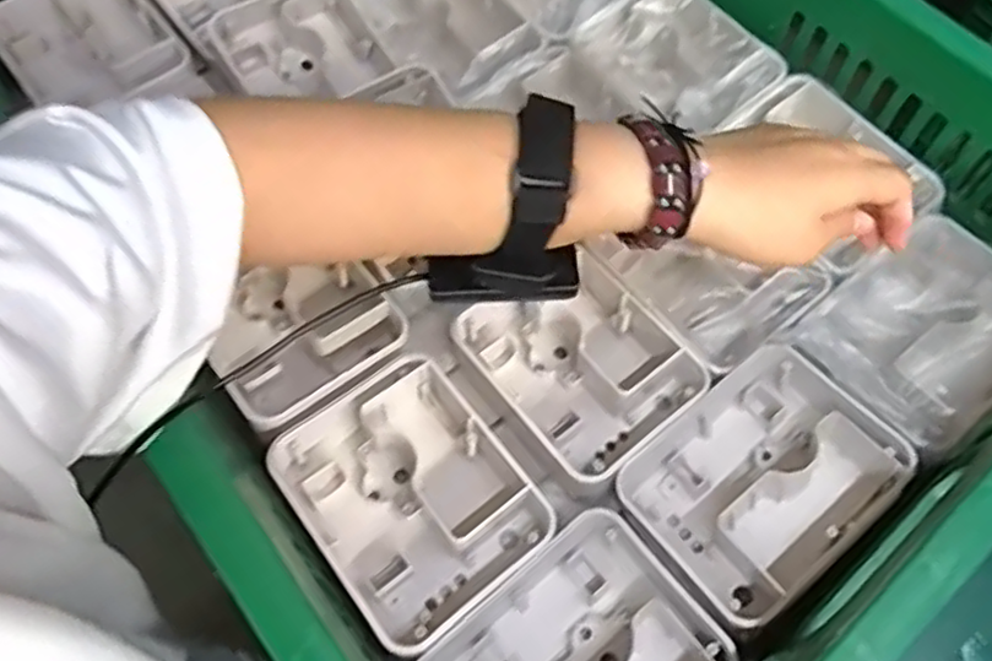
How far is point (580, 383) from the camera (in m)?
0.448
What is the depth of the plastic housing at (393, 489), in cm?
41.7
